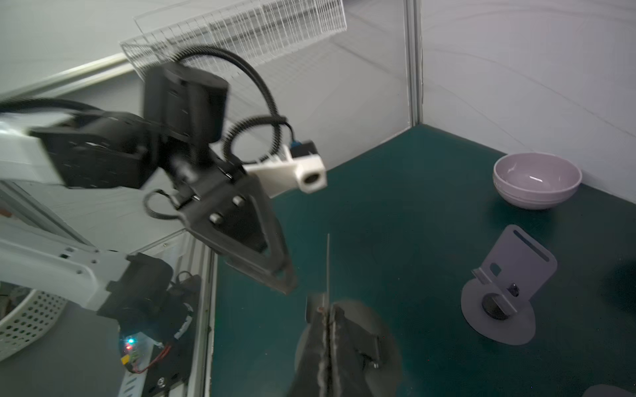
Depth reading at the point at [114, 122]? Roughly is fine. 7 in or so.
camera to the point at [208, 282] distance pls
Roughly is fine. The depth is 19 in.
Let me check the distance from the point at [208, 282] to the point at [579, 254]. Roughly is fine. About 26 in apart.
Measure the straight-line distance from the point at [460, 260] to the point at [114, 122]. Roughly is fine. Around 19 in.
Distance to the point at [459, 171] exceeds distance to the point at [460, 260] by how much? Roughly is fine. Close to 7 in.
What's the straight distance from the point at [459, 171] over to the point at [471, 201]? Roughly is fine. Roughly 4 in.
